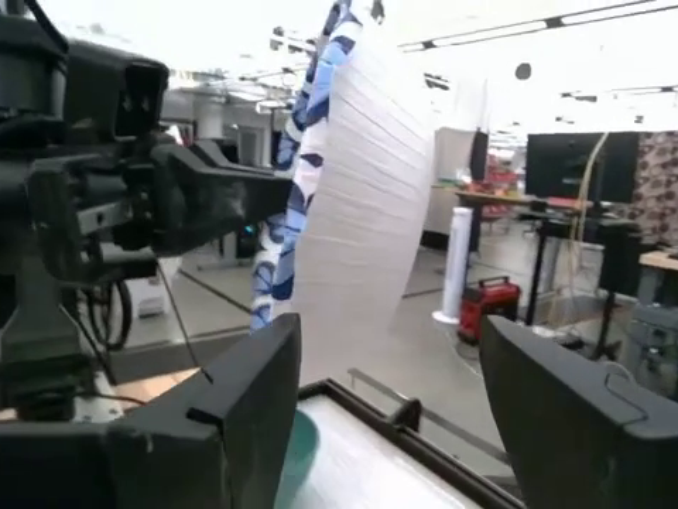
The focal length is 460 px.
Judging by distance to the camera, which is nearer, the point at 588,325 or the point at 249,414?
the point at 249,414

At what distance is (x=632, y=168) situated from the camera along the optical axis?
110.10 inches

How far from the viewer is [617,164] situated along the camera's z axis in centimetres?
282.1

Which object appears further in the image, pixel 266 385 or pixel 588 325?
pixel 588 325

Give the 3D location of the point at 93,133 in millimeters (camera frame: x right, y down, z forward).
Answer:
(-128, -63, 241)

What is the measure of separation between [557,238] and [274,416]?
11.241 ft

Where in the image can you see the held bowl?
(300,455)

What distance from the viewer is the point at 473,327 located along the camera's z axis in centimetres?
332.2

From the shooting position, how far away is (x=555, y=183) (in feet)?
10.043

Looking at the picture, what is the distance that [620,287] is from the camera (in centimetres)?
295.0

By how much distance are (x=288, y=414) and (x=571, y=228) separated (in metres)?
3.299

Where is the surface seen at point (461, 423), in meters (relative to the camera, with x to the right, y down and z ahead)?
(0.629, 0.868, 2.360)

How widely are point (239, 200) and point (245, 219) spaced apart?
0.010 m

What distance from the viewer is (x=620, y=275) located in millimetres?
2936

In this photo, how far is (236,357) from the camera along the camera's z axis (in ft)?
0.268

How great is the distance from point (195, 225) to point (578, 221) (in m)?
3.172

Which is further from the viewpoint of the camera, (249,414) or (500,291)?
(500,291)

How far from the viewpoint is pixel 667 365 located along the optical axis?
2.451 m
